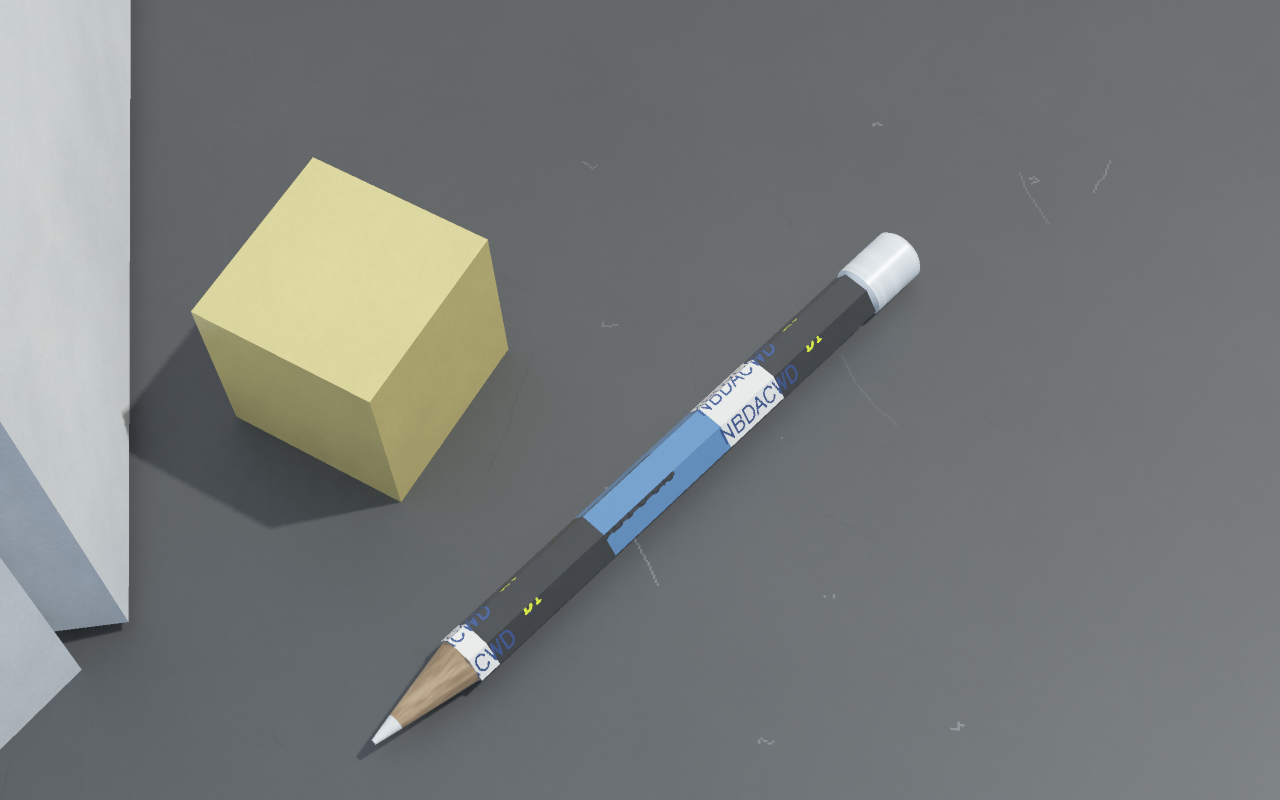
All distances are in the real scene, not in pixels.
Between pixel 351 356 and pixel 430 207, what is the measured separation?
6.9 centimetres

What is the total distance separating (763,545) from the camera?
1.250 feet

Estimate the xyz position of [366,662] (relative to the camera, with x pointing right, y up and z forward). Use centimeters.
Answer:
(-4.9, -4.7, 37.3)

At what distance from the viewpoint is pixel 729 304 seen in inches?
16.02

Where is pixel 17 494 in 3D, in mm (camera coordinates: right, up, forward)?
(-99, -15, 330)

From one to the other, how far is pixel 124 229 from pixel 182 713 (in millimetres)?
102

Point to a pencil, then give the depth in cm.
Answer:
[657,478], 37.7 cm

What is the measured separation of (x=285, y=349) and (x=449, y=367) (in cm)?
3.3

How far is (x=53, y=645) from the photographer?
0.362 meters

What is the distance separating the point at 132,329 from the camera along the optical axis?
41.0 cm

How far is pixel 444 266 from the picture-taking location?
14.51 inches

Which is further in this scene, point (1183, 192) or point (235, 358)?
point (1183, 192)

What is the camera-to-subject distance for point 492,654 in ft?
1.195

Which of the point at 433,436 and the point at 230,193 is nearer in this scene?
the point at 433,436

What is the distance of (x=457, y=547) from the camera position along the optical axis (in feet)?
1.258

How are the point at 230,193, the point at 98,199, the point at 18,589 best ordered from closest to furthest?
1. the point at 18,589
2. the point at 98,199
3. the point at 230,193

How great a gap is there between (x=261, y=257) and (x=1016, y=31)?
0.556 feet

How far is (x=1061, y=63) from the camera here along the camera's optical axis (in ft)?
1.420
